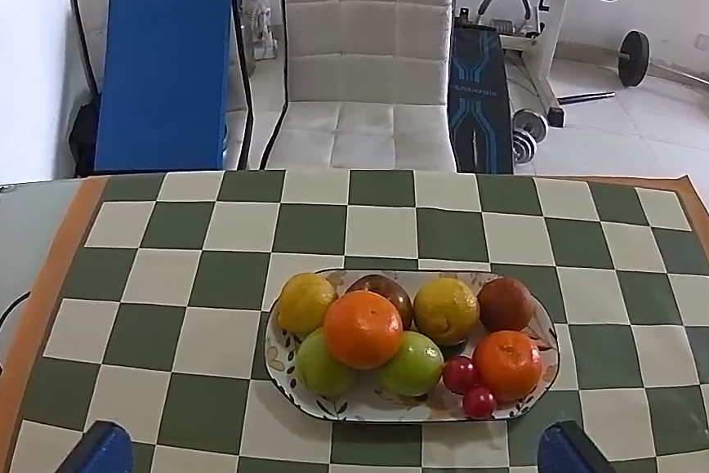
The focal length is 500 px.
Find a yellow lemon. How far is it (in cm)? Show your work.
Pixel: (307, 296)
Opposite edges: (288, 332), (318, 274)
Size in pixels = sqrt((318 - 288)^2 + (332 - 274)^2) = 65 px
Actual size: about 5.5 cm
Depth = focal length * actual size / size in pixels = 500 * 5.5 / 65 = 42.3 cm
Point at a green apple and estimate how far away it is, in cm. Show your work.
Pixel: (411, 374)
Opposite edges: (397, 393), (431, 340)
Size in pixels = sqrt((431 - 397)^2 + (393 - 340)^2) = 63 px
Actual size: about 5.1 cm
Depth = focal length * actual size / size in pixels = 500 * 5.1 / 63 = 40.5 cm
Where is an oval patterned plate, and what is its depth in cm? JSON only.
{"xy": [370, 403], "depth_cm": 41.7}
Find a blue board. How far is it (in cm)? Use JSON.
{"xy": [166, 35], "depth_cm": 92.7}
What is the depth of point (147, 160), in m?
0.97
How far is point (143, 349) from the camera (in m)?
0.46
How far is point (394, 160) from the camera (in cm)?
103.5
